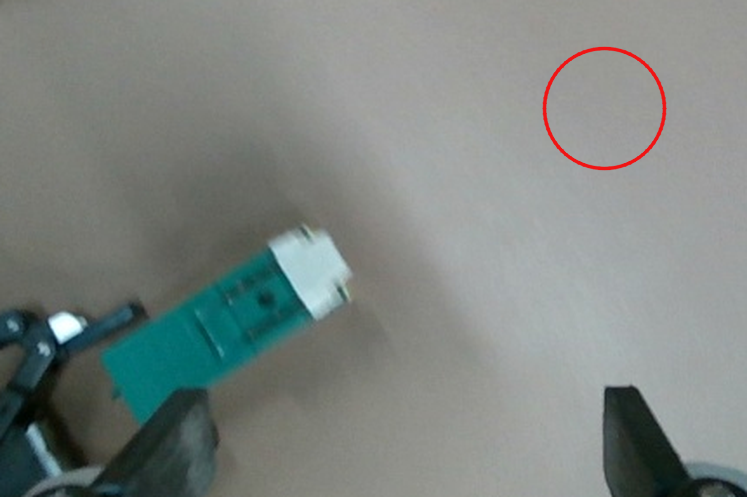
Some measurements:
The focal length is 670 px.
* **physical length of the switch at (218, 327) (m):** 0.130
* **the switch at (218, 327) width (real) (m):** 0.043
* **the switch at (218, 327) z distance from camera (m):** 0.334
